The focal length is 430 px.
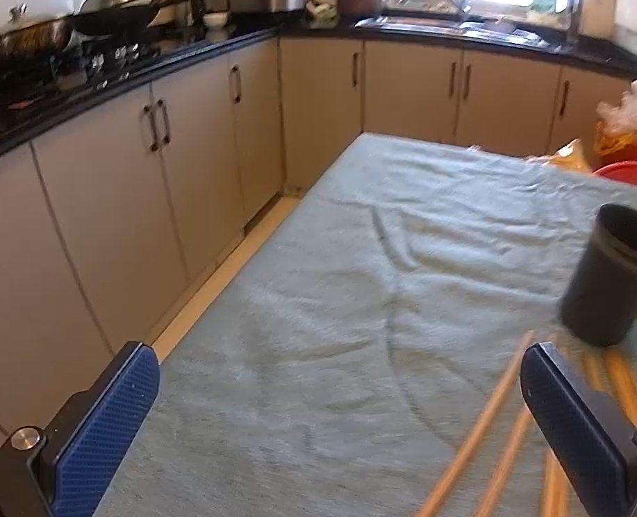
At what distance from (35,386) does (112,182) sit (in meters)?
0.533

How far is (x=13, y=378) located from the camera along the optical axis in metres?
0.747

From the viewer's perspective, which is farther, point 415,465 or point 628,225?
point 628,225

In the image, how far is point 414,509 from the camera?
0.220 metres

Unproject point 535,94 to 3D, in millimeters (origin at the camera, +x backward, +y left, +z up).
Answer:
(-1296, -769, 575)

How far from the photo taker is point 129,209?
103.4 cm

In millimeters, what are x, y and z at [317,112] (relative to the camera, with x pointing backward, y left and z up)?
(-1666, 9, 593)

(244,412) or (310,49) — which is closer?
(244,412)

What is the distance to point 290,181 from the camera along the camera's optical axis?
75.62 inches

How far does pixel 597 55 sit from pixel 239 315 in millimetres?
1630

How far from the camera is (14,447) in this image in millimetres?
64

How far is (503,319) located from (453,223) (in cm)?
15.4

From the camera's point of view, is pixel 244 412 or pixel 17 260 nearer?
pixel 244 412

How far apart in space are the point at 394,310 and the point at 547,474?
186mm

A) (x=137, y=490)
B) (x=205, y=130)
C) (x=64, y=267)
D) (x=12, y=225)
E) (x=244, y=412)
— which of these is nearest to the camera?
(x=137, y=490)

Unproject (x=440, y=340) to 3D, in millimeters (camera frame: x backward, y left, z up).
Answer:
(-329, -96, -67)

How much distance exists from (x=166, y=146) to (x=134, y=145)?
130 millimetres

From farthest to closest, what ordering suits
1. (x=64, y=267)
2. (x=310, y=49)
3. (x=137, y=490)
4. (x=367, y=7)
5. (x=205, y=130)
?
(x=367, y=7)
(x=310, y=49)
(x=205, y=130)
(x=64, y=267)
(x=137, y=490)

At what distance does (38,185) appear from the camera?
73.9 cm

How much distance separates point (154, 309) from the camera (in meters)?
1.233

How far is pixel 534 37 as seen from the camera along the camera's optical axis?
4.540ft

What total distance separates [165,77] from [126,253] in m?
0.483

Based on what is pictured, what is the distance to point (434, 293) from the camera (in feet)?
1.226
